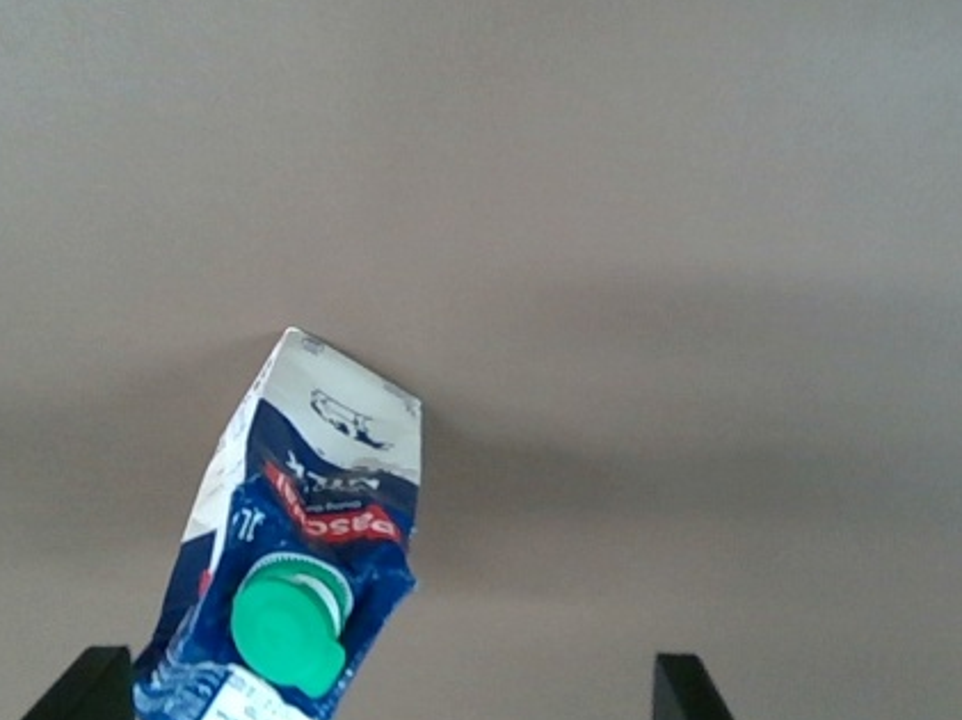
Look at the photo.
### What is the distance that the fingertips are from the milk near (282, 565)? [cm]
9.5 centimeters

